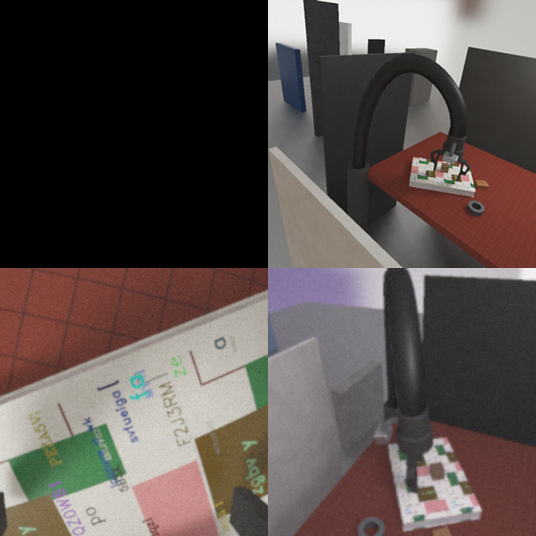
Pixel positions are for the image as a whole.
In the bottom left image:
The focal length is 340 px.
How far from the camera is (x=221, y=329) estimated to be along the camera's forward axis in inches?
5.11

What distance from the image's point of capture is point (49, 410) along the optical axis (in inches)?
5.00

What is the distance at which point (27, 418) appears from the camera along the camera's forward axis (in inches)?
4.98

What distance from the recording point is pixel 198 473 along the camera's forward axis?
0.143 meters

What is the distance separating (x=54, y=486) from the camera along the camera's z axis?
135 millimetres

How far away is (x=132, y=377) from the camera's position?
129 mm

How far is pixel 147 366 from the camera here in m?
0.129
